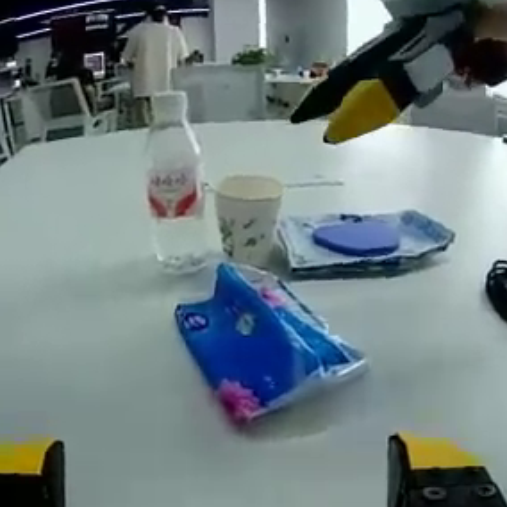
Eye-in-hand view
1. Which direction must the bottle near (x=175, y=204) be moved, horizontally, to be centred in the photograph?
Right
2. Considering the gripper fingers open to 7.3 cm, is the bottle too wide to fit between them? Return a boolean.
False
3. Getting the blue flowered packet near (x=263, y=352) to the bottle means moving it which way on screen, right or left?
Left
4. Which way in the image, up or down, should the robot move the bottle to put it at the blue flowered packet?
Down
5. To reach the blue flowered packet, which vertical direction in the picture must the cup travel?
Down
